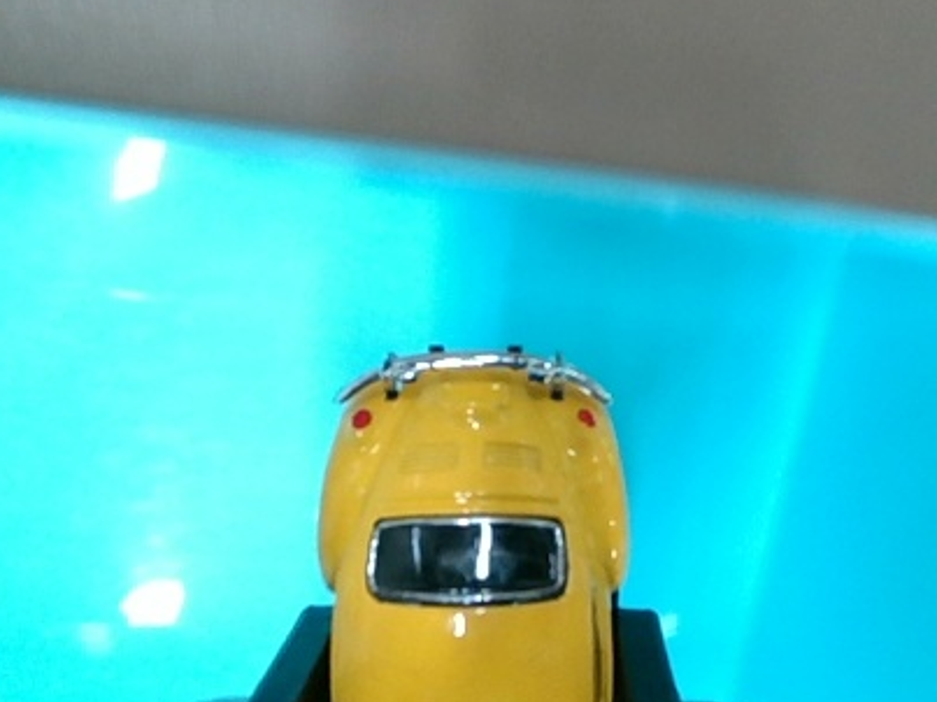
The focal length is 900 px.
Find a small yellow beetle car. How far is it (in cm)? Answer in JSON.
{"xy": [473, 503], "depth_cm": 12.5}
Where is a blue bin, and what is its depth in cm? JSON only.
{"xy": [75, 328], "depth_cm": 24.4}
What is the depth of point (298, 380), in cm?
25.8
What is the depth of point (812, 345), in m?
0.280
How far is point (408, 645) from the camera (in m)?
0.121
